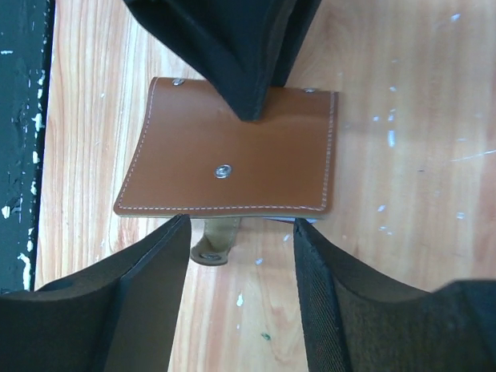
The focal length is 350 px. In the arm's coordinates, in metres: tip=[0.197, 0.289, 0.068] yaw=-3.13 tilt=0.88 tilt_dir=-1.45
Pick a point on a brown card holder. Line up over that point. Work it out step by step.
Brown card holder: pixel (221, 167)
Where the gripper would land: (239, 222)
Error right in the image ~ -0.011 m
Error up in the image ~ 0.025 m
Image right, in the arm's axes = (cos(yaw), sin(yaw)) = (cos(-3.13), sin(-3.13)) = (-1.000, -0.012)
Image up, in the arm's axes = (-sin(yaw), cos(yaw)) = (0.012, -1.000)
Move = error right * image right + error up * image up = -0.011 * (-1.000, -0.012) + 0.025 * (0.012, -1.000) = (0.011, -0.025) m
Goal = tip + move = (0.197, 0.289) + (0.011, -0.025) = (0.208, 0.264) m
Distance to move = sqrt(0.011**2 + (-0.025)**2) = 0.027 m
Lined up before the move (within 0.02 m)? 0.027 >= 0.02, so no
